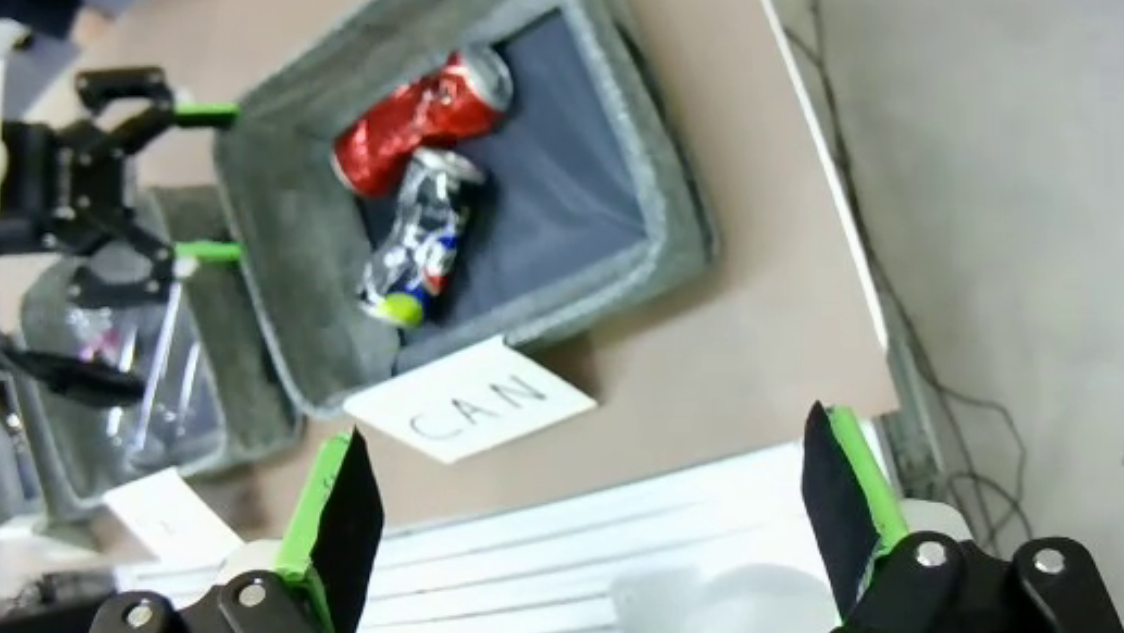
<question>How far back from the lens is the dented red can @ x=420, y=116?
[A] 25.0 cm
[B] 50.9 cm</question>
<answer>B</answer>
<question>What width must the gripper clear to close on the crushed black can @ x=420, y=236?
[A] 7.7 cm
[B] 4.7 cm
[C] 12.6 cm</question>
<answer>B</answer>
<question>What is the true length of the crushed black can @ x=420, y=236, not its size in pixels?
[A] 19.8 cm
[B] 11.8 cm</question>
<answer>B</answer>
